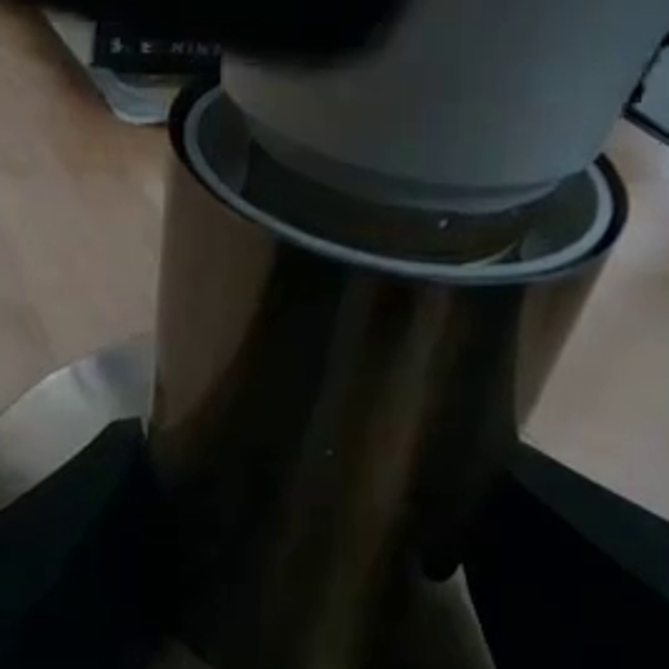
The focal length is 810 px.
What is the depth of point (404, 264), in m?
0.066
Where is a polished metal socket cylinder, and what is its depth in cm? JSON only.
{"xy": [352, 362], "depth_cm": 7.1}
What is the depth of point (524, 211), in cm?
6.9
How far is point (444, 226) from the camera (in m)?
0.067
